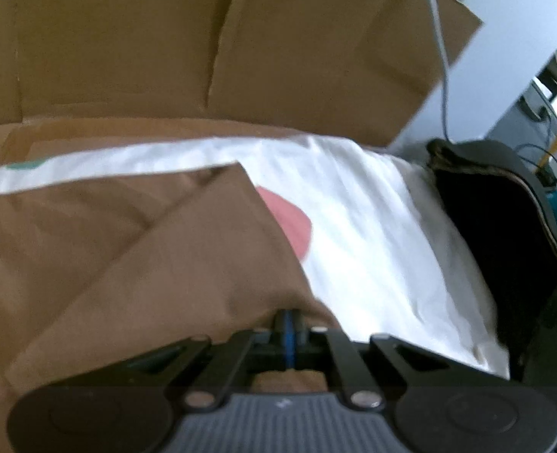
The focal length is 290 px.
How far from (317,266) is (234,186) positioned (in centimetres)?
7.4

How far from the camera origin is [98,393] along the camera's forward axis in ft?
0.16

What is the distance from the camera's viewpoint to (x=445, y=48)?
0.688 ft

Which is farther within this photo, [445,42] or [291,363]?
[445,42]

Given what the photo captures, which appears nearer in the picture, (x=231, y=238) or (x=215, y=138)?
(x=231, y=238)

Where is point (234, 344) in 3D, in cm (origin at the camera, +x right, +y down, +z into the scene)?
(-1.5, 3.9, 8.7)

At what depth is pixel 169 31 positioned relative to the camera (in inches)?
7.11

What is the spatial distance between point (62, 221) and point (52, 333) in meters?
0.07

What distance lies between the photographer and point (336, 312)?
0.545 feet

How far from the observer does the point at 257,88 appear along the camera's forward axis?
246 millimetres

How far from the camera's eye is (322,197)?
0.22 metres

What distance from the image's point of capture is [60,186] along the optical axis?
5.37 inches

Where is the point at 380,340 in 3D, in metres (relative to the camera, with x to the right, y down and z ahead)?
(0.035, 0.039, 0.087)

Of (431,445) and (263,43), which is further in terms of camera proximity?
(263,43)

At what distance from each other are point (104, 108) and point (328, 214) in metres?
0.23

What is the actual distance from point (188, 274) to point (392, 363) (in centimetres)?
10.8

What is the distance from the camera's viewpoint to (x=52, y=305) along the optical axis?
101mm
